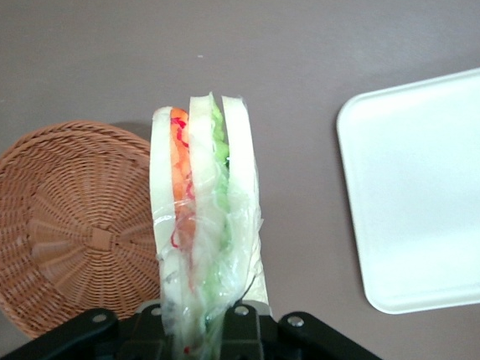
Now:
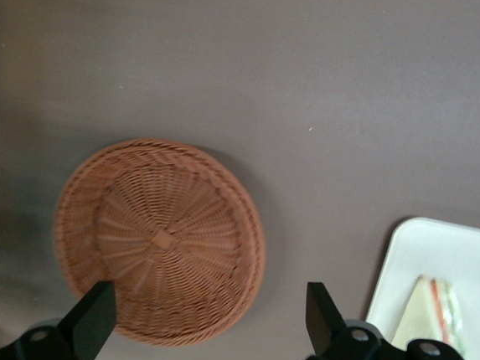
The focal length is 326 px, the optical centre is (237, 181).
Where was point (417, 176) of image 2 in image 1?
[334, 55]
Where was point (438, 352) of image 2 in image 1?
on the gripper
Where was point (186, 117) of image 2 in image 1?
[76, 102]
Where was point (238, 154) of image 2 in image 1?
[141, 116]
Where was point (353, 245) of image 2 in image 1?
[303, 161]
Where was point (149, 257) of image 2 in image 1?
[98, 265]
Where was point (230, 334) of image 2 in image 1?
hidden
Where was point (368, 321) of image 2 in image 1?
[359, 240]
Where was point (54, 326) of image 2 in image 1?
on the gripper
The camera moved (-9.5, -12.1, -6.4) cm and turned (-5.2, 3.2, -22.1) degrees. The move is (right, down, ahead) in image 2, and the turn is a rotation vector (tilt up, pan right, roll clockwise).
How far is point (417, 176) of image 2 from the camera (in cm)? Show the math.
Same point in image 1: (334, 55)
Lens distortion: small
Corrected for the turn = (334, 55) rotated by (5.2, -3.2, 22.1) degrees = (364, 67)
Parallax in y = 67 − 176 = -109 px
Pixels from centre = 67 − 181 = -114 px
Depth = (focal length × move down − pixels from centre × move ahead) ÷ parallax = (326 × (-12.1) − (-114) × (-6.4)) ÷ (-109) = (-3944.6 − 729.6) ÷ (-109) = -4674.2 ÷ (-109) = 42.9 cm
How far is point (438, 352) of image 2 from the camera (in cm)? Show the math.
Same point in image 1: it moves with the camera, so can't triangulate
Depth by eye ≈ 9.2 cm
